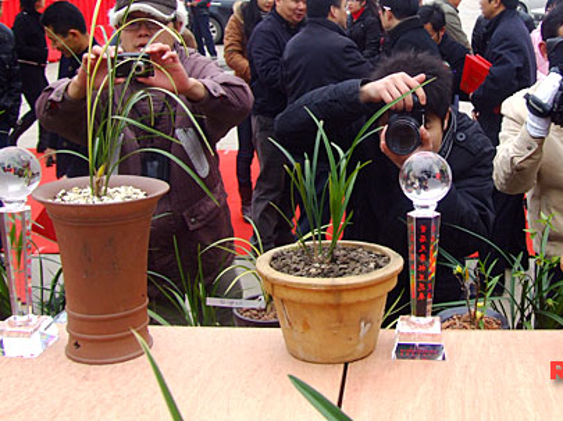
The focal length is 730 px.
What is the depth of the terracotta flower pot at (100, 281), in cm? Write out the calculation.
Endpoints: (111, 176), (111, 363)
Physical size ~ 37.4 cm
Size in pixels = 363 - 176 = 187 px
Depth = focal length * physical size / size in pixels = 730 * 37.4 / 187 = 146.0 cm
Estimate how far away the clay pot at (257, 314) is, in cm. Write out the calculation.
Endpoints: (233, 313), (276, 313)
Physical size ~ 13.1 cm
Size in pixels = 276 - 233 = 43 px
Depth = focal length * physical size / size in pixels = 730 * 13.1 / 43 = 222.4 cm
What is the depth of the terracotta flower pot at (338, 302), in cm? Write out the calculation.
Endpoints: (255, 269), (402, 269)
Physical size ~ 29.0 cm
Size in pixels = 402 - 255 = 147 px
Depth = focal length * physical size / size in pixels = 730 * 29.0 / 147 = 144.0 cm
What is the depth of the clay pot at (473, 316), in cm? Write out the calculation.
Endpoints: (439, 317), (505, 318)
Physical size ~ 18.8 cm
Size in pixels = sqrt((505 - 439)**2 + (318 - 317)**2) = 66 px
Depth = focal length * physical size / size in pixels = 730 * 18.8 / 66 = 207.9 cm
